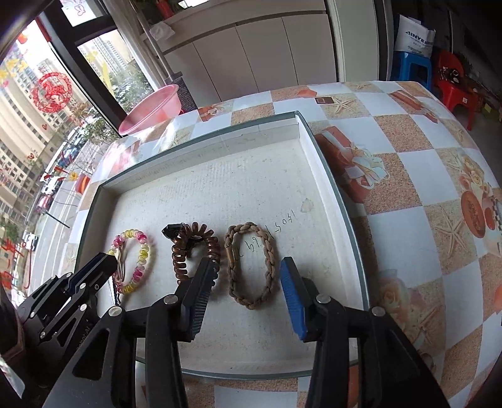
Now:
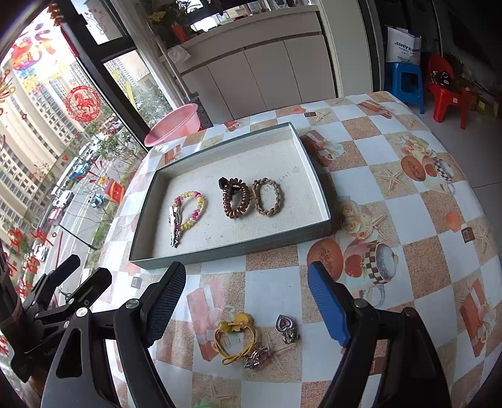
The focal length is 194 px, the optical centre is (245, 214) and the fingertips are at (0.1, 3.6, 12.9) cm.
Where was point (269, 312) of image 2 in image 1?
out of view
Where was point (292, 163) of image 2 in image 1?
[301, 189]
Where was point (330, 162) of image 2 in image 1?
[366, 193]
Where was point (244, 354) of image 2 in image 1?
out of view
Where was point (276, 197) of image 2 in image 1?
[267, 272]
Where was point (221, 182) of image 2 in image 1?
[169, 231]
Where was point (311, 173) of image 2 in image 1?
[338, 217]
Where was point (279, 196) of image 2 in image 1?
[271, 270]
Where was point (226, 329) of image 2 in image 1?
out of view
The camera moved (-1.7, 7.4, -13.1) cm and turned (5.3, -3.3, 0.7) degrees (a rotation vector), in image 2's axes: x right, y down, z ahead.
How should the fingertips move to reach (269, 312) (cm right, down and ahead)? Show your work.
Same point in image 1: out of view, so can't triangulate
Estimated depth ≈ 18.8 cm
Right of the camera ≈ 2.5 cm
Down from the camera ≈ 10.6 cm
Offset = (right, down, depth) - fingertips = (2.5, 10.6, 18.8) - (0.1, 3.6, 12.9) = (2.4, 7.0, 5.9) cm
If I closed now, would that point be between the fingertips? no
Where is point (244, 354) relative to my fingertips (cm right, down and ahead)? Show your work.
Same point in image 1: out of view, so can't triangulate
Estimated depth ≈ 16.0 cm
Right of the camera ≈ -0.1 cm
Down from the camera ≈ 14.4 cm
Offset = (right, down, depth) - fingertips = (-0.1, 14.4, 16.0) - (0.1, 3.6, 12.9) = (-0.2, 10.8, 3.1) cm
If I closed now, would that point be between the fingertips? no
